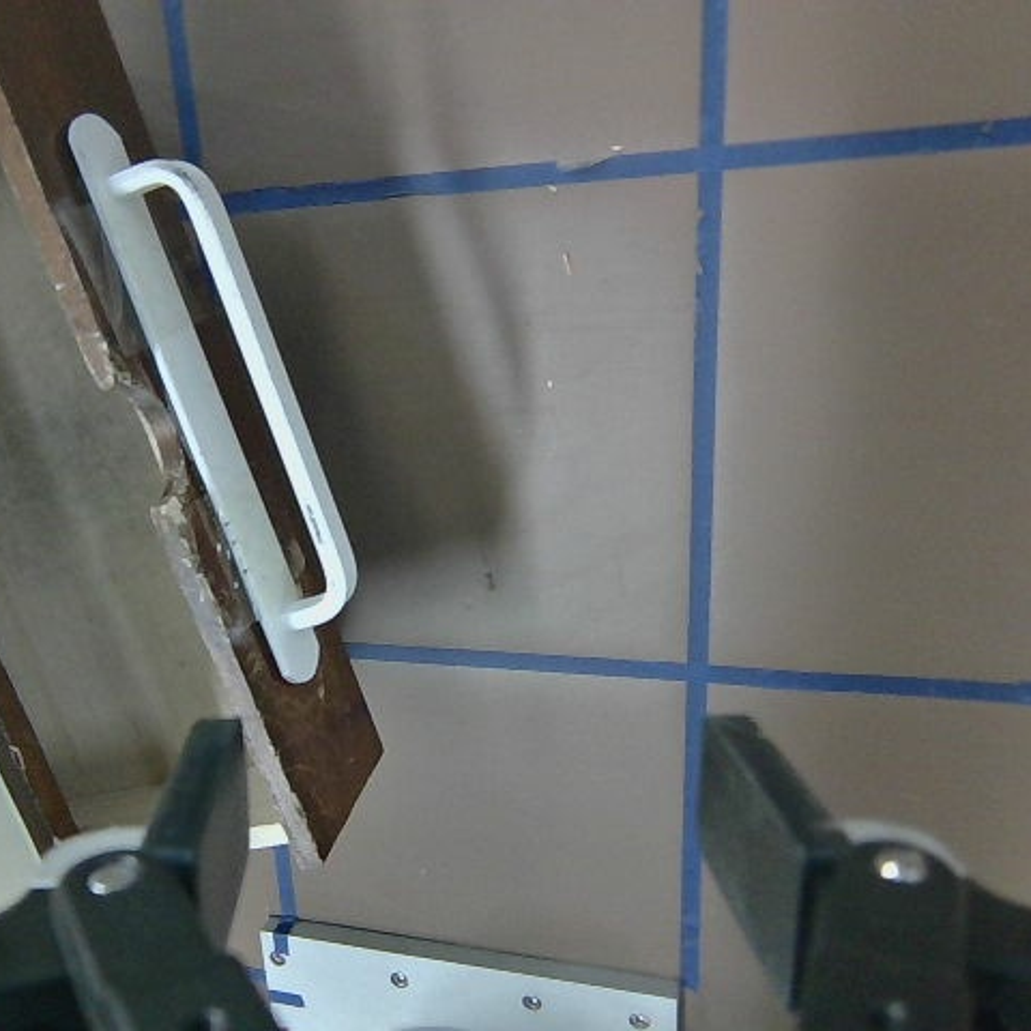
1. Give me the width of the handle at pixel <114, 181>, please.
1) 1 cm 2) 4 cm 3) 8 cm 4) 2 cm
2
2. How long is the handle at pixel <114, 181> in reality?
1) 61 cm 2) 32 cm 3) 118 cm 4) 16 cm
4
